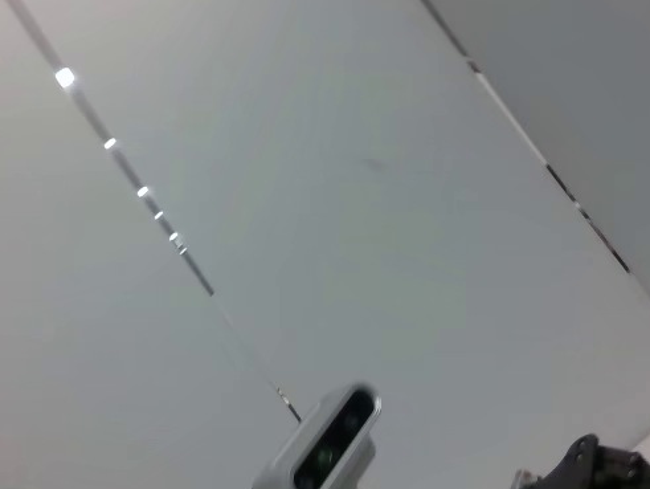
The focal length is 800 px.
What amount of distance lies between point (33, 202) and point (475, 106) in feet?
1.714

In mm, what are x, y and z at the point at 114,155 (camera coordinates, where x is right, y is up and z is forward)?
(-236, 99, 892)

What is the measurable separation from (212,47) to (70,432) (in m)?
0.456

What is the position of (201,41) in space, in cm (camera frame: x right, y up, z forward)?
(-14.3, 23.6, 92.7)

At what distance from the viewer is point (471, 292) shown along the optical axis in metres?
0.929

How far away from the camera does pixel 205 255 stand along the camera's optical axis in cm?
89.5

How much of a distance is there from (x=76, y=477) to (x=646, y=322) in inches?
25.85

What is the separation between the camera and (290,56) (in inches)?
37.11

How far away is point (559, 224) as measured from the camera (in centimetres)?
95.5

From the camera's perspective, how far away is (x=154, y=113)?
907mm

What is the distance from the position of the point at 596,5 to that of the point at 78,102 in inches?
22.11

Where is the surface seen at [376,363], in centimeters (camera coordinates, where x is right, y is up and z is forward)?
(5.8, -13.3, 90.2)

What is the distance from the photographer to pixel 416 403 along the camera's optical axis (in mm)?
901

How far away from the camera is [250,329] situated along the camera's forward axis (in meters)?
0.890

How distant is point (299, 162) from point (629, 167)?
36.3 centimetres

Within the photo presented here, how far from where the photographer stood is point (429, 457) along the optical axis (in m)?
0.892

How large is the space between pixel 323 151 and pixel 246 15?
0.186m

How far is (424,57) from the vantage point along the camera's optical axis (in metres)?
0.968
